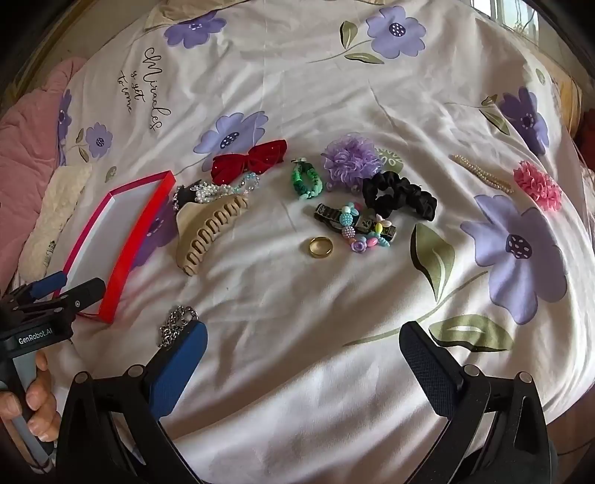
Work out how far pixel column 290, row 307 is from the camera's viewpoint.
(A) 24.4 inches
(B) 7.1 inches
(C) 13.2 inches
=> B
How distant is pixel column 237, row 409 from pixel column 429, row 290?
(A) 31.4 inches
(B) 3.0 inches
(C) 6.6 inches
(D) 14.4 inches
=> C
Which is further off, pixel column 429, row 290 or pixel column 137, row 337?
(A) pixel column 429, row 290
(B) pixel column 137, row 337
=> B
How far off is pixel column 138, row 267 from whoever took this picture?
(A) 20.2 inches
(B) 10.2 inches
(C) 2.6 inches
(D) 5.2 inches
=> B
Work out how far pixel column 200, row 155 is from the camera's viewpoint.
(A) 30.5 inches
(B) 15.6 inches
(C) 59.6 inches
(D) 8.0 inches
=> B
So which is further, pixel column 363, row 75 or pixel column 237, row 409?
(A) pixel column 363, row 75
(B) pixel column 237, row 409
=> A
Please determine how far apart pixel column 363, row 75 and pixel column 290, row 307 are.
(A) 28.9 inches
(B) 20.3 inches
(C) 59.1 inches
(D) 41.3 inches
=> B
